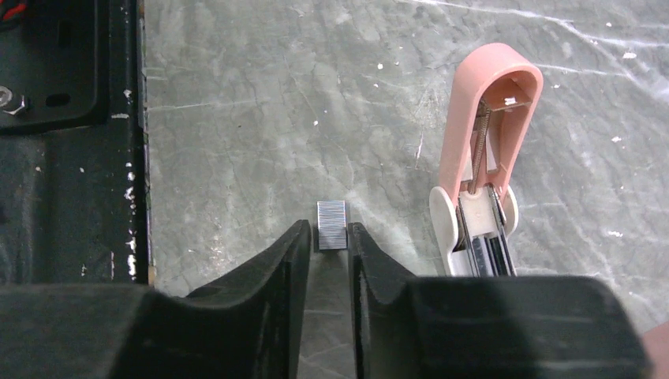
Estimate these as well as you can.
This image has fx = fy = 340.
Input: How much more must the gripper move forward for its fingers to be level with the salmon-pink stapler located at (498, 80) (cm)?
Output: 0.7 centimetres
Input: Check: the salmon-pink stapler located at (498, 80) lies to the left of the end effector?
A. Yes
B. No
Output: B
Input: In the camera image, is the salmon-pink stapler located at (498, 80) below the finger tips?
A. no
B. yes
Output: A
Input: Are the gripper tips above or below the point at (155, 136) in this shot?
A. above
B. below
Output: B
